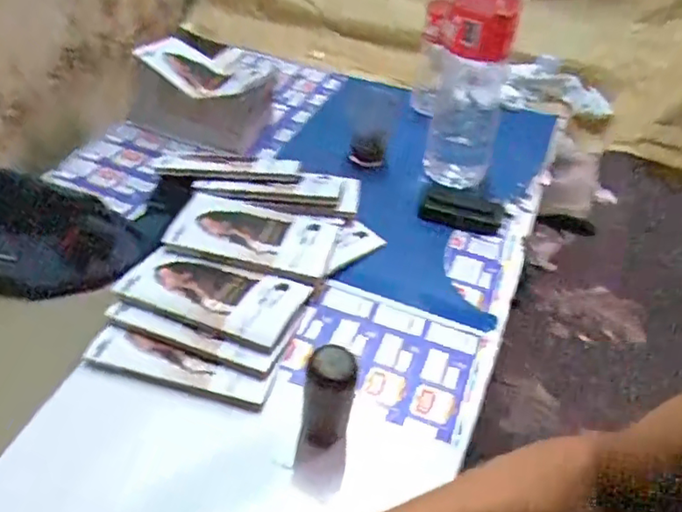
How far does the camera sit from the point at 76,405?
53.3 centimetres

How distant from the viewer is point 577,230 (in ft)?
5.32

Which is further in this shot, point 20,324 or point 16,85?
point 16,85

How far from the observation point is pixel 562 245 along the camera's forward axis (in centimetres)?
164.7

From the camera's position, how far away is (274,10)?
3.831 feet

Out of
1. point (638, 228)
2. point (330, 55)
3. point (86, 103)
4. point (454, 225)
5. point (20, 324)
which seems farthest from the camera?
point (638, 228)

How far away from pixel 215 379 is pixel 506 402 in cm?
113.6

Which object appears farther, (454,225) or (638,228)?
(638,228)

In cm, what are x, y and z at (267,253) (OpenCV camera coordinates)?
(-8.0, -0.2, 65.3)

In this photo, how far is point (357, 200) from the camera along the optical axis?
2.537ft

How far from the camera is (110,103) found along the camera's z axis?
0.97 meters

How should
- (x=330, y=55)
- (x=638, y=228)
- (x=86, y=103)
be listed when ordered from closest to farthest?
(x=86, y=103)
(x=330, y=55)
(x=638, y=228)

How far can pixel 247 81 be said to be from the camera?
2.812 feet

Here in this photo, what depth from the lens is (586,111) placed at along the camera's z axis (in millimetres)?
1013

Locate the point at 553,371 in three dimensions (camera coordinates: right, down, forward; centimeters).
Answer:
(54.9, 29.8, 154.5)

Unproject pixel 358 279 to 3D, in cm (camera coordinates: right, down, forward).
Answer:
(1.9, 2.6, 67.2)

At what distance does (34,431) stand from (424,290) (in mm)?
407

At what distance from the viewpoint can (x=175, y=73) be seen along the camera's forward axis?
0.81m

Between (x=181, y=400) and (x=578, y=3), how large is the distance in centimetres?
81.4

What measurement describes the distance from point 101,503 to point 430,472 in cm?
28.6

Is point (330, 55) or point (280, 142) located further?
point (330, 55)

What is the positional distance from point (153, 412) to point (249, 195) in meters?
0.29

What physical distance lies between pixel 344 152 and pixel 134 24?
0.49 metres
